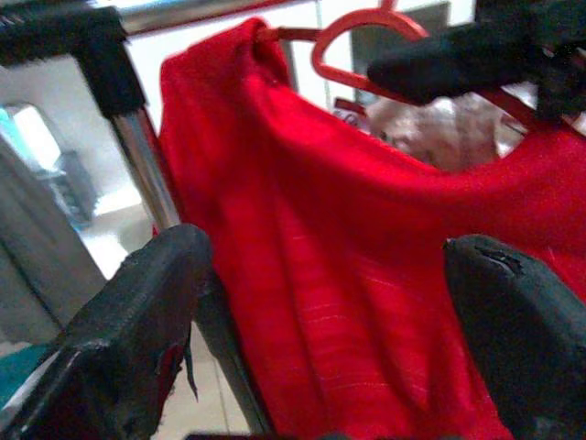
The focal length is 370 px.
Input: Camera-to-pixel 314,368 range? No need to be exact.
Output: 31cm, roughly.
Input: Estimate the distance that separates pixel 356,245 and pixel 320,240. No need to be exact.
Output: Somewhere around 3cm.
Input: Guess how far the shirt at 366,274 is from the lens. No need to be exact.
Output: About 26cm.
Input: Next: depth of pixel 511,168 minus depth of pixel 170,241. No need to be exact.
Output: Something like 9cm.
